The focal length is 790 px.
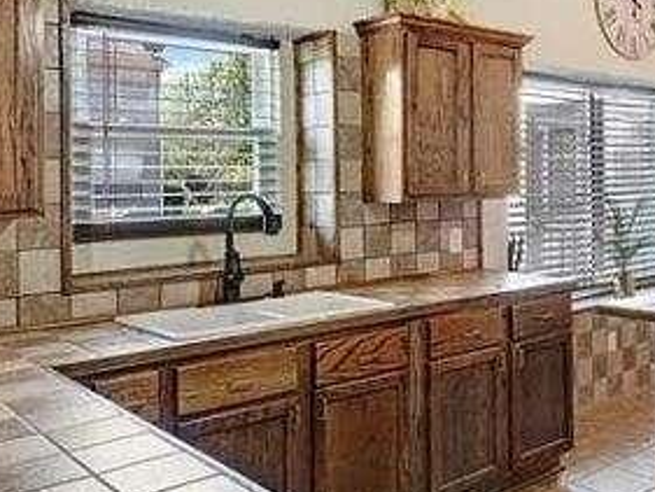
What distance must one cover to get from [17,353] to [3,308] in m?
0.36

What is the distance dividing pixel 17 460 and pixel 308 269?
1.87 meters

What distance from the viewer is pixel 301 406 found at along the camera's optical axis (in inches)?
95.5

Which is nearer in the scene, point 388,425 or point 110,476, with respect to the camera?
point 110,476

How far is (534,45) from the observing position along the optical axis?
3939 mm

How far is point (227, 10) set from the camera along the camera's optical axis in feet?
9.45

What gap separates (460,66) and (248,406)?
1.72 metres

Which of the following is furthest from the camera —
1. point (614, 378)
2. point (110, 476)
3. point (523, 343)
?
point (614, 378)

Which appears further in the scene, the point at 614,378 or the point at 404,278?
the point at 614,378

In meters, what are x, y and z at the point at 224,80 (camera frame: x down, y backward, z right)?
(-0.65, -3.10, -0.39)

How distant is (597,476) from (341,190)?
163 centimetres

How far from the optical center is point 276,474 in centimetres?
238

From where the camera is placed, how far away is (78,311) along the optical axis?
2.61 meters

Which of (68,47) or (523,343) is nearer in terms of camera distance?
(68,47)

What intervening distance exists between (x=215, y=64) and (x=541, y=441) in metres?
1.99

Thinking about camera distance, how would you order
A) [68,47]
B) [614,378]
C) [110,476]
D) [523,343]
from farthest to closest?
1. [614,378]
2. [523,343]
3. [68,47]
4. [110,476]

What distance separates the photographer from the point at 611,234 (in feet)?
15.6

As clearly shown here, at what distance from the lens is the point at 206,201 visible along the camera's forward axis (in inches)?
120

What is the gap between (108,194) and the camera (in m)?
2.81

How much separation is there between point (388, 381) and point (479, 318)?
19.4 inches

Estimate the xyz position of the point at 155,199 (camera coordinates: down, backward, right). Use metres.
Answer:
(-0.17, -2.92, -0.62)

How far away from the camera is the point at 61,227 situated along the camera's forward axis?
2.57 m

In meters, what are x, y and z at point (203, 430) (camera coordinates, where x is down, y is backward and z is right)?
(0.51, -2.22, -0.34)
